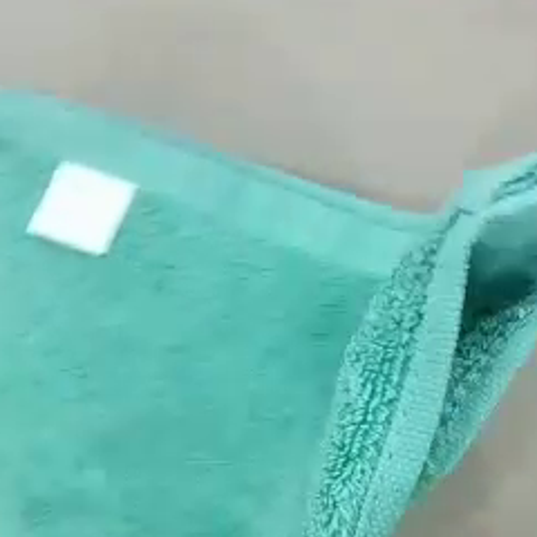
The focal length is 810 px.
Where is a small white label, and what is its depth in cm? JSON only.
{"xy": [79, 204], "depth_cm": 29.8}
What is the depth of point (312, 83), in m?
0.305
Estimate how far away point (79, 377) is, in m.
0.298
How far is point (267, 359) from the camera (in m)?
0.298
